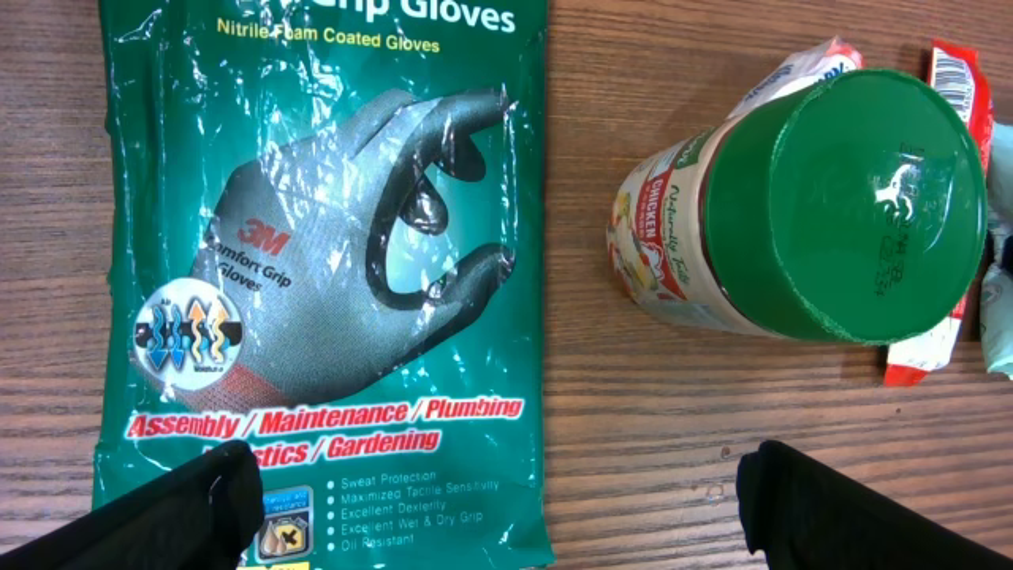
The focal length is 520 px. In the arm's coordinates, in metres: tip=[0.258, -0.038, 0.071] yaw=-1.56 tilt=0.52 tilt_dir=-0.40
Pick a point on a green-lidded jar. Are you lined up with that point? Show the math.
Green-lidded jar: pixel (796, 227)
Where the gripper would land: (453, 394)
Offset right in the picture ≈ 0.070 m
Offset up in the picture ≈ 0.048 m
Picture right, in the arm's axes = (cos(yaw), sin(yaw)) = (cos(-1.56), sin(-1.56)) = (0.011, -1.000)
Picture up, in the arm's axes = (-sin(yaw), cos(yaw)) = (1.000, 0.011)
Move = offset right × picture right + offset up × picture up = 0.070 × (0.011, -1.000) + 0.048 × (1.000, 0.011) = (0.049, -0.069) m
New position = tip + move = (0.258, -0.038) + (0.049, -0.069) = (0.307, -0.107) m
Distance to move = √(0.049² + (-0.069)²) = 0.085 m
Lined up (within 0.02 m)? 0.085 ≥ 0.02, so no
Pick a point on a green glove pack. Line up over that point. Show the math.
Green glove pack: pixel (328, 121)
Where the gripper would land: (453, 394)
Offset right in the picture ≈ -0.040 m
Offset up in the picture ≈ 0.084 m
Picture right, in the arm's axes = (cos(yaw), sin(yaw)) = (cos(-1.56), sin(-1.56)) = (0.011, -1.000)
Picture up, in the arm's axes = (-sin(yaw), cos(yaw)) = (1.000, 0.011)
Move = offset right × picture right + offset up × picture up = -0.040 × (0.011, -1.000) + 0.084 × (1.000, 0.011) = (0.084, 0.041) m
New position = tip + move = (0.258, -0.038) + (0.084, 0.041) = (0.342, 0.003) m
Distance to move = √(0.084² + 0.041²) = 0.093 m
Already lined up (within 0.02 m)? 0.093 ≥ 0.02, so no
